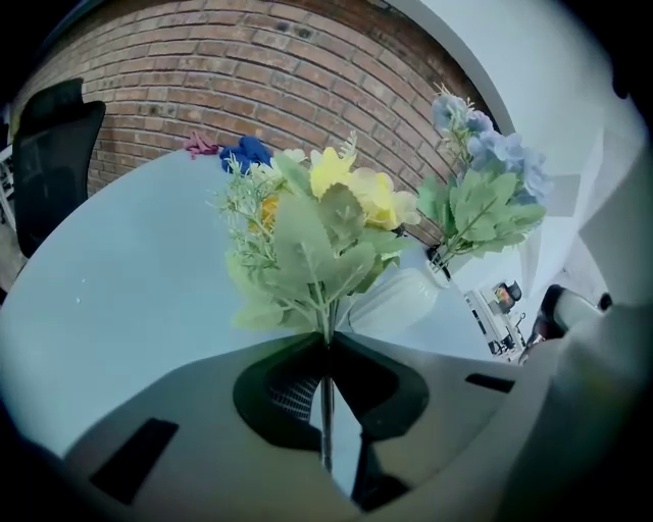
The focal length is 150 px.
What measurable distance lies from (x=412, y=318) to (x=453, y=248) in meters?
0.083

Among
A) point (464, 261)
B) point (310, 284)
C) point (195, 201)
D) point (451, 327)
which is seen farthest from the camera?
point (464, 261)

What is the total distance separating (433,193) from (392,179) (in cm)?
47.0

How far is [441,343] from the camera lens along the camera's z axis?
0.270 metres

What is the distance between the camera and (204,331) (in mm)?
116

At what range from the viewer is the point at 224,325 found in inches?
5.11

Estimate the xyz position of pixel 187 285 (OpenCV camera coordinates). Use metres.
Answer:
(-0.147, 0.030, 0.131)

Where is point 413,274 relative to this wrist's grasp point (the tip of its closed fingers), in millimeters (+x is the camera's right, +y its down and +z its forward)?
(81, -37, 31)

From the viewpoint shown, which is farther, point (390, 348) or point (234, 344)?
point (234, 344)

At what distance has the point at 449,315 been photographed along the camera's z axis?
375 millimetres

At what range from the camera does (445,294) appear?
464 millimetres

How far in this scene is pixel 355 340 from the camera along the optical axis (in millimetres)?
86

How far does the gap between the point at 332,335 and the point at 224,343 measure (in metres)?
0.106

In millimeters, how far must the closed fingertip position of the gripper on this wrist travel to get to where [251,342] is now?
88

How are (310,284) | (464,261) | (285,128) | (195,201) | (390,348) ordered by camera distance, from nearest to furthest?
(390,348)
(310,284)
(195,201)
(285,128)
(464,261)

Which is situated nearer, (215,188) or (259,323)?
(259,323)

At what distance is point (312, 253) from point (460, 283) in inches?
42.70

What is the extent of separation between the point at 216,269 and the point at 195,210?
0.403 ft

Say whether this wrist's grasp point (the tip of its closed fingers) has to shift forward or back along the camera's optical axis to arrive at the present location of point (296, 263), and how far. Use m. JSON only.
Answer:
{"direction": "back", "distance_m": 0.022}

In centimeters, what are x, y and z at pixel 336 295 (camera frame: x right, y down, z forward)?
(0.8, 2.4, 9.7)

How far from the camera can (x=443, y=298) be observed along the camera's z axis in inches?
16.98

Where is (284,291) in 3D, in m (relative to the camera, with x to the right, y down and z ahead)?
(-0.026, 0.021, 0.097)

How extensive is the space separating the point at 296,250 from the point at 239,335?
0.116 meters

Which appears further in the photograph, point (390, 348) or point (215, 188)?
point (215, 188)

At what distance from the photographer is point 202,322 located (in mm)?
120

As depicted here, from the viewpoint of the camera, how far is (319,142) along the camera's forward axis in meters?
0.435

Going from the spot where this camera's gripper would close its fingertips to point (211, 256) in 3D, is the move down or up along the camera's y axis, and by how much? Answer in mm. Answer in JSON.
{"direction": "up", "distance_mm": 56}
